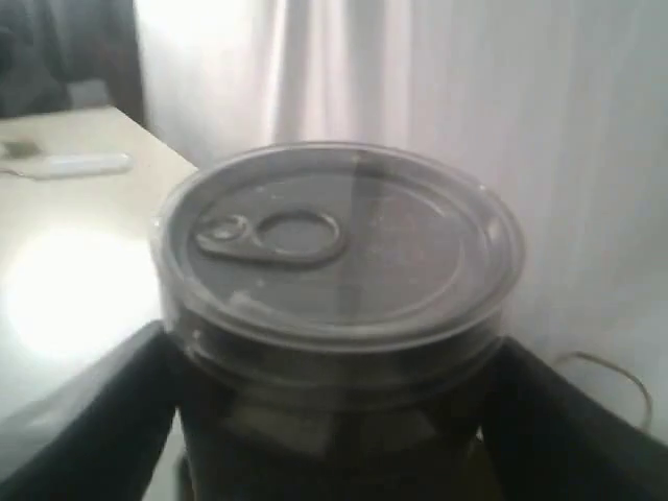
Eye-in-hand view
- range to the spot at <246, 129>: 114.5 cm
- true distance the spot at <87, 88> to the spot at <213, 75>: 87.8 cm
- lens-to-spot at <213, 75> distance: 118.6 cm
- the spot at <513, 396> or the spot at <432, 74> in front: the spot at <513, 396>
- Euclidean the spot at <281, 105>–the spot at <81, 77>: 114.3 cm
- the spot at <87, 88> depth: 182.2 cm
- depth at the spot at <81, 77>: 180.2 cm
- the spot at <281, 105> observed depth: 100.6 cm
